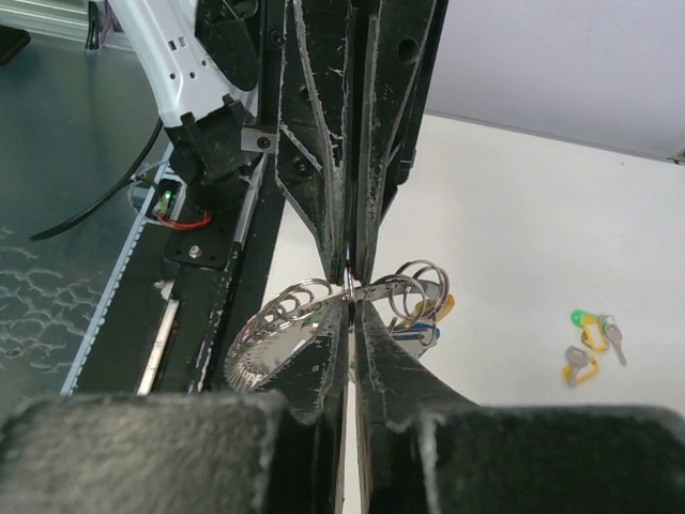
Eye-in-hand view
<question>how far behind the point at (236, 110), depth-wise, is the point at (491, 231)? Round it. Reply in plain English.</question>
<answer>Something like 6 in.</answer>
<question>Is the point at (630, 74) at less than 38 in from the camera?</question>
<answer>yes</answer>
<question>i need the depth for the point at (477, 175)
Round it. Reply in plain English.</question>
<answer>Around 27 in.</answer>
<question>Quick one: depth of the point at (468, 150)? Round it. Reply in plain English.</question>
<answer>Roughly 28 in from the viewpoint.</answer>
